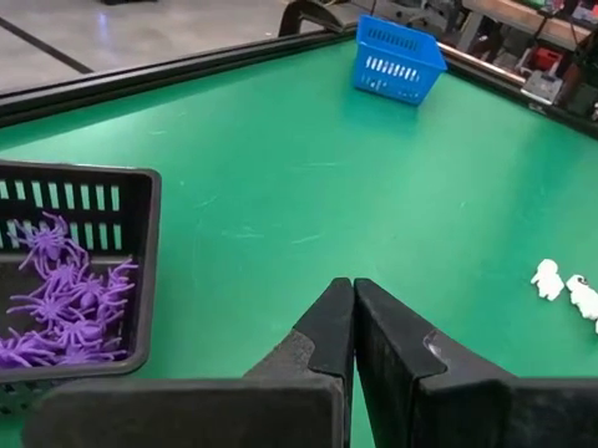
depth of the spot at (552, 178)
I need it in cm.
About 45 cm.

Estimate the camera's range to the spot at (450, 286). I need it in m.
The spot at (450, 286) sits about 0.27 m away.

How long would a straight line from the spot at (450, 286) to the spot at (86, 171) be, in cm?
approx 23 cm

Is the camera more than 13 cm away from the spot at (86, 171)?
yes

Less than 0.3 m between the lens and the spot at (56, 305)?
yes

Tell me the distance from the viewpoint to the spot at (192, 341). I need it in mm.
That's 204 mm.

